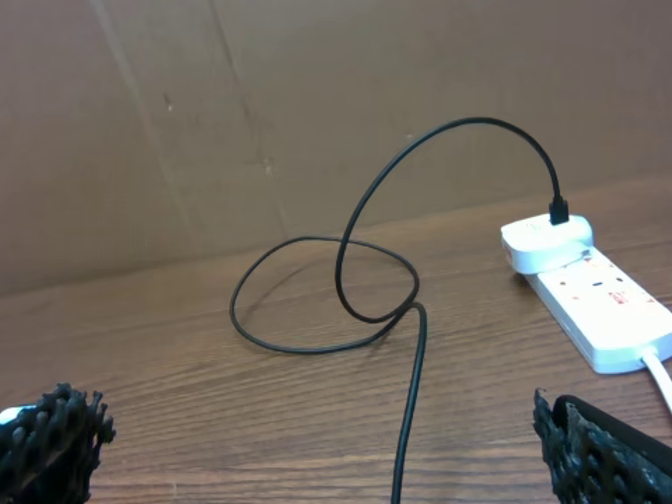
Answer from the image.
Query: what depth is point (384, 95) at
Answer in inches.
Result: 21.8 in
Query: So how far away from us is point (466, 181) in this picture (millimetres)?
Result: 592 mm
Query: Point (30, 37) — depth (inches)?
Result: 22.1 in
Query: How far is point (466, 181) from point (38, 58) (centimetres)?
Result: 57.5 cm
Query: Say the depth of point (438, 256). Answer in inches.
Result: 20.0 in
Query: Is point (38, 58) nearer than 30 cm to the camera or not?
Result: no
